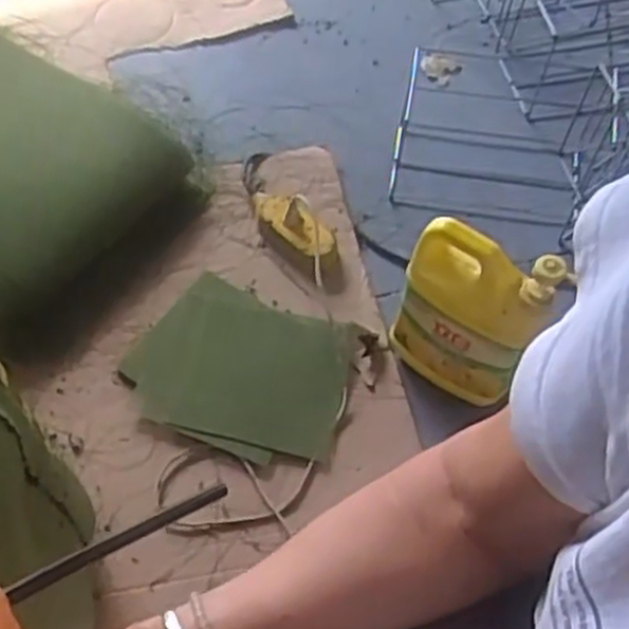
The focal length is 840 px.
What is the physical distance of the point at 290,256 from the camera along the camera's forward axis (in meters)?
1.06

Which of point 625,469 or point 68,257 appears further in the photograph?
point 68,257

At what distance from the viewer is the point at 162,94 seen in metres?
1.16

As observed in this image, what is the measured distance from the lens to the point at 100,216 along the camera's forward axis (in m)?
1.05

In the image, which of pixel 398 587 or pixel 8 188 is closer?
pixel 398 587

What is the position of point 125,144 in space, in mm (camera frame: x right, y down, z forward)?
(-243, -216, 1076)

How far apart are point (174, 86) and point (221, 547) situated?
0.66 meters

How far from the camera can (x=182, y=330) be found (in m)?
0.98

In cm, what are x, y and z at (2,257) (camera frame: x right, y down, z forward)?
(-38.2, -6.9, 100.7)

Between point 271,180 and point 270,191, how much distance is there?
0.053 feet

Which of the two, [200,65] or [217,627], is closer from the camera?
[217,627]

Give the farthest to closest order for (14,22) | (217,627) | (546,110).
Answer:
(14,22) → (546,110) → (217,627)

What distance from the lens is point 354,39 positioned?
4.316ft

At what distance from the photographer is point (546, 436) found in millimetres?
355

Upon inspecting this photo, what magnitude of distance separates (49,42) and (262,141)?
37.7 centimetres

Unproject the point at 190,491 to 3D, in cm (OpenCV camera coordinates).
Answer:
(-13.6, 19.3, 89.5)

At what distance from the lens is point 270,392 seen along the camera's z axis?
957 millimetres

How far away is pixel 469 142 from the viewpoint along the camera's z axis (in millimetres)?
1181

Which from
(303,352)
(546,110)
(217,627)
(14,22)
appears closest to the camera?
(217,627)

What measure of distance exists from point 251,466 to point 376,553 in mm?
482

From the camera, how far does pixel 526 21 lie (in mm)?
1334

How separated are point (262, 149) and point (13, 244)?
0.36 meters

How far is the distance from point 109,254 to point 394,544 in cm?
71.8
